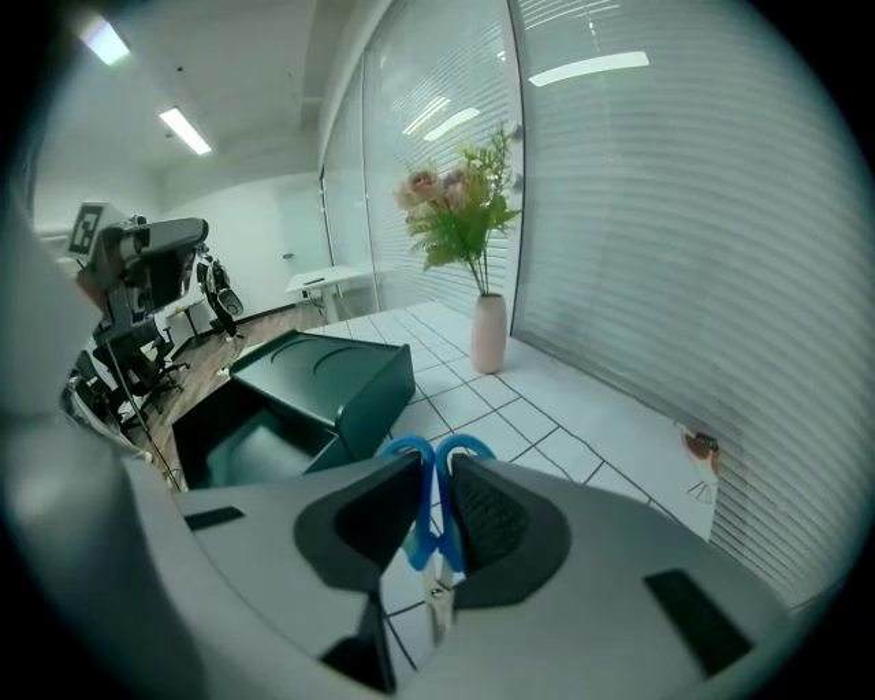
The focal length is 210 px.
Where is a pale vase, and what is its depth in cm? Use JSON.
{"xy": [490, 312], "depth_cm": 28.7}
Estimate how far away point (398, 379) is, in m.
0.250
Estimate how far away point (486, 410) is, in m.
0.269
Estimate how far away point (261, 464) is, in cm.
18.3
